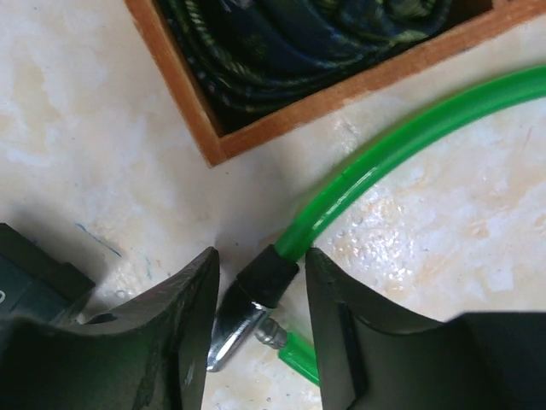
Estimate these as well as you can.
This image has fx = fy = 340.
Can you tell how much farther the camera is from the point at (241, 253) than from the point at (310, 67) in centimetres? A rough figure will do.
6
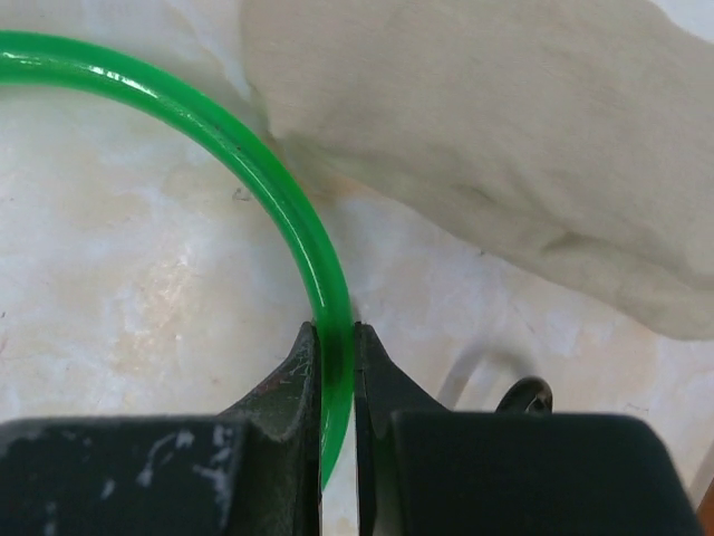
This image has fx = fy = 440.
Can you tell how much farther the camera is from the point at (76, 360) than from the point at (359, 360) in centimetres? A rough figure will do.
3
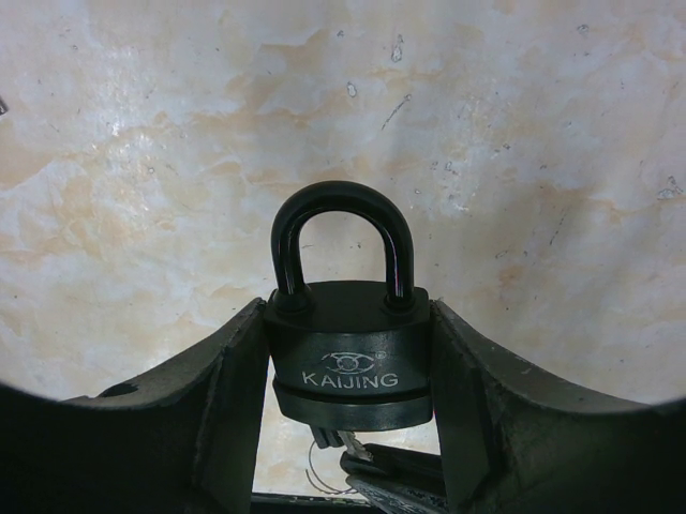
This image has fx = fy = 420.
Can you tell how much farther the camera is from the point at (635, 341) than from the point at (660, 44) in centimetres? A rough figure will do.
8
